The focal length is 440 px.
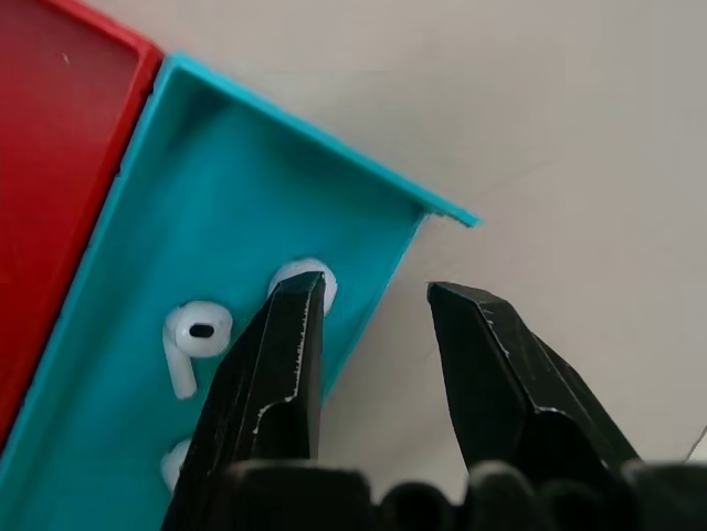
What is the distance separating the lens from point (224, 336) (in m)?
0.118

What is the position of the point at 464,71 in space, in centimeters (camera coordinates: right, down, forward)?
(3.1, -5.2, 11.8)

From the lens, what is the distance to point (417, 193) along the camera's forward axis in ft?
0.340

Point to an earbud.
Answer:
(329,285)

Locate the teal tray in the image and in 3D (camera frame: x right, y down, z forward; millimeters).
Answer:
(232, 176), at (-30, -22, 110)

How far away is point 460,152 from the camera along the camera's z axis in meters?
0.123

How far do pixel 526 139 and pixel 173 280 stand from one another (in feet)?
0.354

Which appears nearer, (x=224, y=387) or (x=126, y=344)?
(x=224, y=387)

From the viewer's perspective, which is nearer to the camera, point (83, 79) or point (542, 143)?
point (83, 79)

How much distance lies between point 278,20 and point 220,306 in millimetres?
74

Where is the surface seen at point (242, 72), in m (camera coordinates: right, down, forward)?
(-0.026, -0.046, 0.104)

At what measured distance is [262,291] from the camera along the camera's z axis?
0.403 feet

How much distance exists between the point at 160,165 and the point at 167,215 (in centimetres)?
1.3

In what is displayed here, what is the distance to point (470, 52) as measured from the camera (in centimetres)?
11.7

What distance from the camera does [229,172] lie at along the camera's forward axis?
4.30 inches

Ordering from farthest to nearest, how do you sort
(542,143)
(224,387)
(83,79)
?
(542,143), (83,79), (224,387)

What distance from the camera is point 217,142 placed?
10.6cm

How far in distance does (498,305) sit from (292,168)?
6.3cm

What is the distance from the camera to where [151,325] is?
119 millimetres
